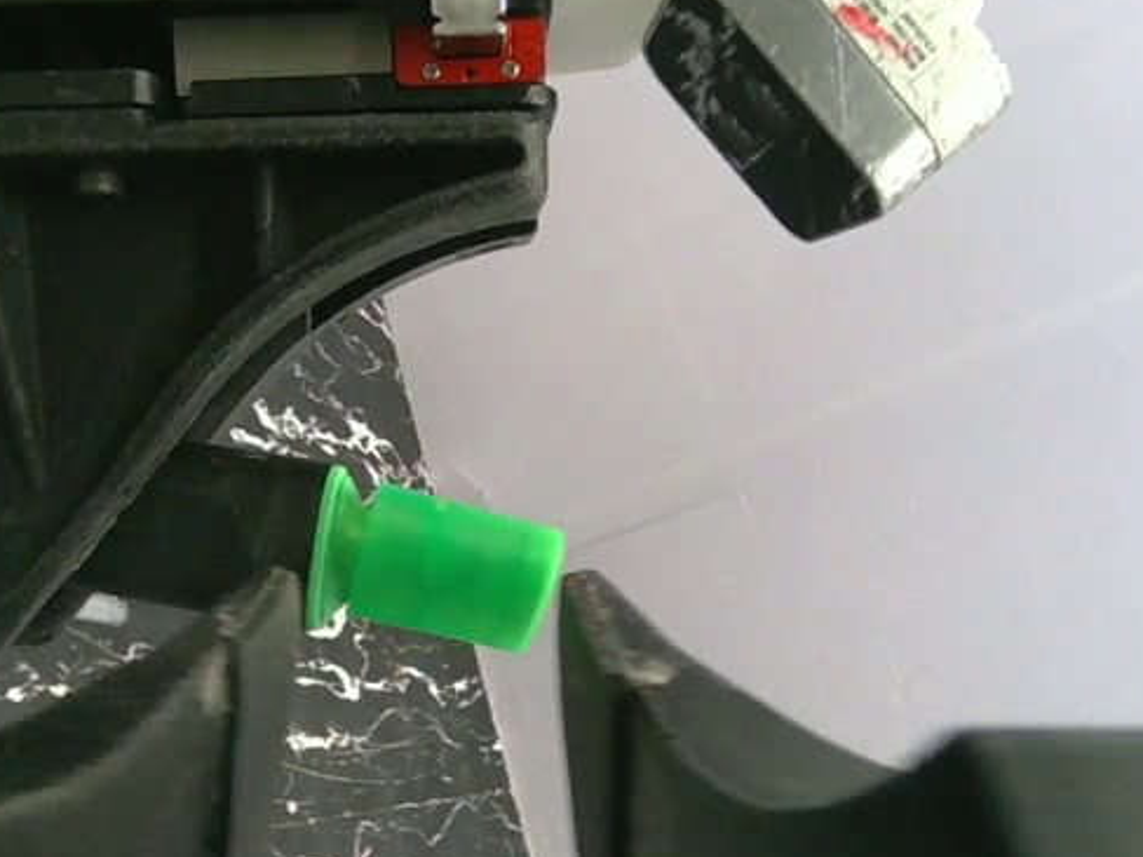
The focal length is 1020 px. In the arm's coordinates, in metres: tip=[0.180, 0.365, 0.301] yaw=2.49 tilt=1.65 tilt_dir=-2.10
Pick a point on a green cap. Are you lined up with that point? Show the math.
Green cap: at (442, 569)
Spot straight below the gripper: (318, 637)
Offset right in the picture ≈ 0.004 m
Offset up in the picture ≈ 0.007 m
Picture right, in the arm's axes = (cos(yaw), sin(yaw)) = (cos(2.49), sin(2.49)) = (-0.795, 0.606)
Picture up, in the arm's axes = (-sin(yaw), cos(yaw)) = (-0.606, -0.795)
Move = offset right · picture right + offset up · picture up = 0.004 · (-0.795, 0.606) + 0.007 · (-0.606, -0.795) = (-0.007, -0.003) m
New position = tip + move = (0.180, 0.365) + (-0.007, -0.003) = (0.173, 0.362) m
Distance to move = √((-0.007)² + (-0.003)²) = 0.008 m
Lined up (within 0.02 m)? 0.008 < 0.02, so yes
